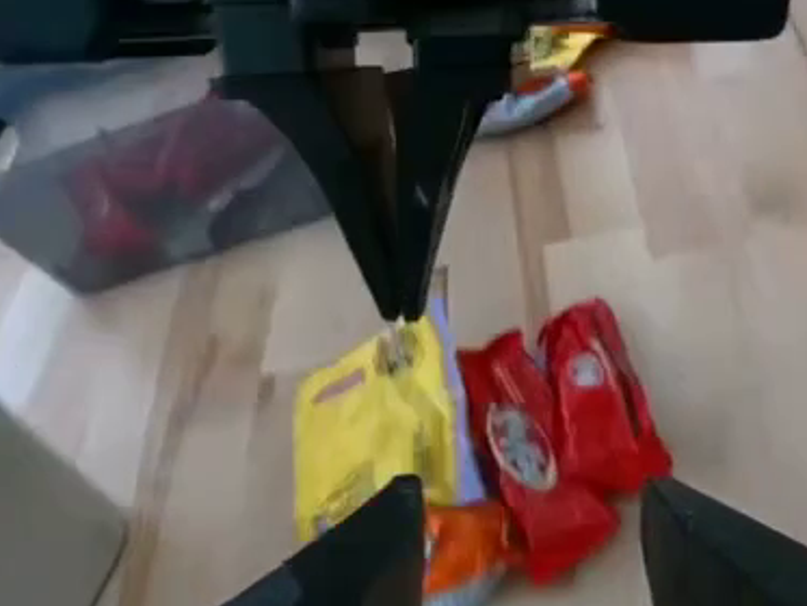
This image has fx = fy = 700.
For alignment with the yellow packet located at (x=375, y=410), the direction of travel is left.
Relative to the camera, the yellow packet located at (x=375, y=410) sits at a depth of 258 millimeters.
